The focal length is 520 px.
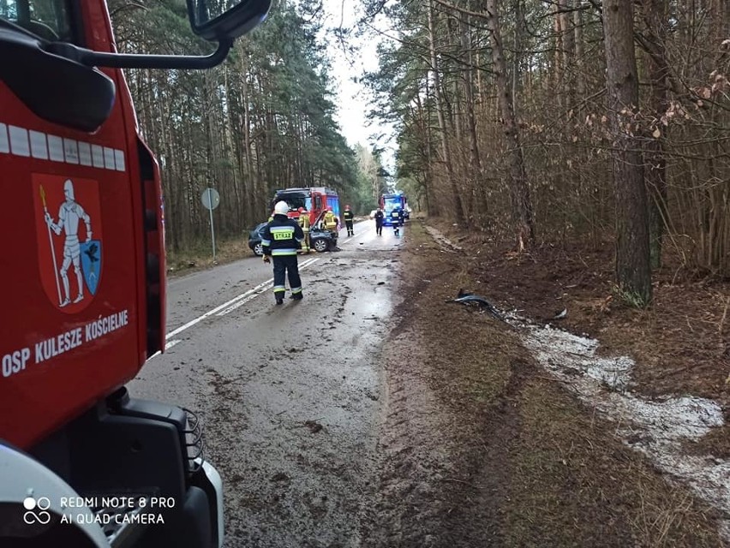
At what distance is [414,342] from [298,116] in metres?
41.2

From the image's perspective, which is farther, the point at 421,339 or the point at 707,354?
the point at 421,339

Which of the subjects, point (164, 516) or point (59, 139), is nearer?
point (59, 139)

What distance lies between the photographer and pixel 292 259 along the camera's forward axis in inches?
388

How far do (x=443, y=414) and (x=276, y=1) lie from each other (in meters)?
7.77

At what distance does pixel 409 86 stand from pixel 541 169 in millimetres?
20064

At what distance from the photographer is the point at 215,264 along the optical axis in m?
18.2

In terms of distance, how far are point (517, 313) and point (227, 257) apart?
14.3 meters

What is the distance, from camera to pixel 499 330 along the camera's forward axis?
7.36 m

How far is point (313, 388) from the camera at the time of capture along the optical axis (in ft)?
17.7

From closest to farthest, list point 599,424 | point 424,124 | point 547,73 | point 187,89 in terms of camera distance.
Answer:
point 599,424 < point 547,73 < point 187,89 < point 424,124

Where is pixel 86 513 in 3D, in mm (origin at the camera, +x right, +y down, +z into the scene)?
(-741, 638, 1389)

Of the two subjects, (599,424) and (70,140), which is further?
(599,424)

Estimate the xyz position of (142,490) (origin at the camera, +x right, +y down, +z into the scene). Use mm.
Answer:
(-810, 788, 1898)

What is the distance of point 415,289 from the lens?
1091cm

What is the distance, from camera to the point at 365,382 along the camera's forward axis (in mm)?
5598

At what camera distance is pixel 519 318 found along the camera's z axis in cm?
824

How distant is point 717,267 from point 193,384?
7.60 metres

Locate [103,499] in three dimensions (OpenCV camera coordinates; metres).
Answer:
(-0.89, 0.77, 1.77)

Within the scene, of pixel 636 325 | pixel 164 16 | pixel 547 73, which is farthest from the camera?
pixel 164 16

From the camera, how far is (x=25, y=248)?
1.40 metres

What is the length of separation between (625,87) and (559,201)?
6078 mm

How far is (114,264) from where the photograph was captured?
1.84m
